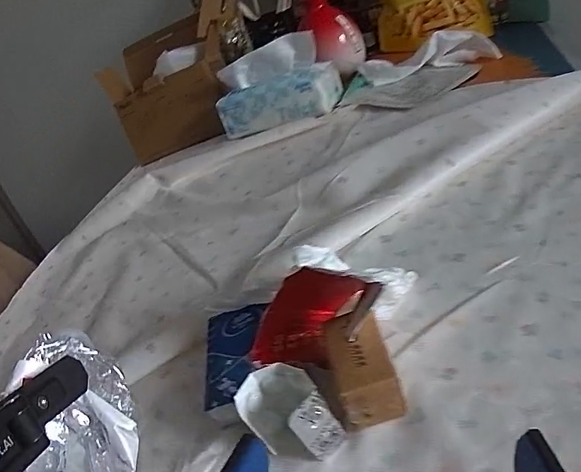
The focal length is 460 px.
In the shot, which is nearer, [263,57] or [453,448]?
[453,448]

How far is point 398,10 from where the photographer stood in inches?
27.00

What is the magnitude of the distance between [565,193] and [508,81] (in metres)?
0.237

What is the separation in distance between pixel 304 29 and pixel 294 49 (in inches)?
4.82

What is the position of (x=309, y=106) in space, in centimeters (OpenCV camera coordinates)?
(1.8, -15.4, 53.3)

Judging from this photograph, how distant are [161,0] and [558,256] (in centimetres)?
110.1

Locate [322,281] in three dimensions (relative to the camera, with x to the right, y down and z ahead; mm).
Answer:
(14, 20, 203)

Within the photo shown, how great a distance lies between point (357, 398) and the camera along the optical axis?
0.182 metres

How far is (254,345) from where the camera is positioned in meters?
0.237

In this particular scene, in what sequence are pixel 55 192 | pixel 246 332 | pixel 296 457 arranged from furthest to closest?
pixel 55 192 > pixel 246 332 > pixel 296 457

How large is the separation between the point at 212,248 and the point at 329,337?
0.202 metres

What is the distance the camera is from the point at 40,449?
120mm

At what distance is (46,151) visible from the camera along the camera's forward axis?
1417mm

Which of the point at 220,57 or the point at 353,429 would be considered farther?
the point at 220,57

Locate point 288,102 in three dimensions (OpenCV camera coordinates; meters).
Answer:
(-0.007, -0.160, 0.539)

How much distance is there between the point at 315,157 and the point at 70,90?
3.678 feet

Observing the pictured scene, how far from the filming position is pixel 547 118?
0.363 m

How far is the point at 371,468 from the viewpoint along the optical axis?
17.9 cm

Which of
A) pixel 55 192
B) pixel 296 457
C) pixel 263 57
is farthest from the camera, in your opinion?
pixel 55 192

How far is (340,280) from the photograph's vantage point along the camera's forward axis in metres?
0.200

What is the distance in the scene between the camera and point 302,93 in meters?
0.529

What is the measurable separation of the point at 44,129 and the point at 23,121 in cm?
10.9
